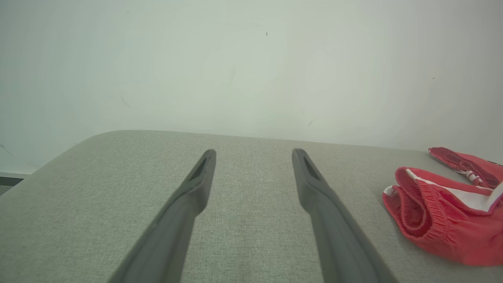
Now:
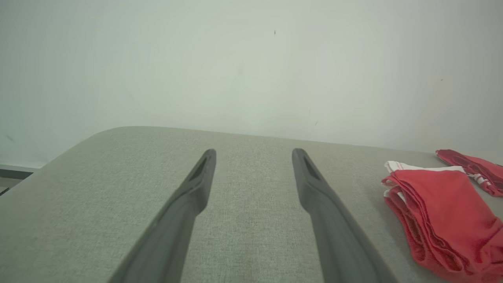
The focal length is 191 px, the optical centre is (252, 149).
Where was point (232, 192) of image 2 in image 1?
[225, 195]
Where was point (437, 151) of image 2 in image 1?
[429, 149]
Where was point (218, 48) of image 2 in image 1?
[210, 51]
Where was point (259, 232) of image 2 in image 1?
[251, 234]
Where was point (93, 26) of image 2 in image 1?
[83, 29]
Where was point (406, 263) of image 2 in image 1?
[399, 263]
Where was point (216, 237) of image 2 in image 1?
[208, 241]
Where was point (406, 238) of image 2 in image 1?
[399, 237]
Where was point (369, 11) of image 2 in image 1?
[360, 11]
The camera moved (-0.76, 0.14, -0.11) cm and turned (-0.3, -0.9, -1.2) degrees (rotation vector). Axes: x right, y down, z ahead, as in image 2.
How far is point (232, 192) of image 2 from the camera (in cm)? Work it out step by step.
In image 1: (225, 195)
Lens distortion: small
With the camera's turn undone = (225, 195) rotated by (0.3, 0.9, 1.2) degrees = (227, 193)
Shift in x = 227 − 232 = -5 px, too small to triangulate
Depth by eye ≈ 27.4 cm
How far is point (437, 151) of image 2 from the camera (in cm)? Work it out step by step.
In image 1: (429, 149)
Lens distortion: too large to triangulate
Depth by eye ≈ 51.2 cm
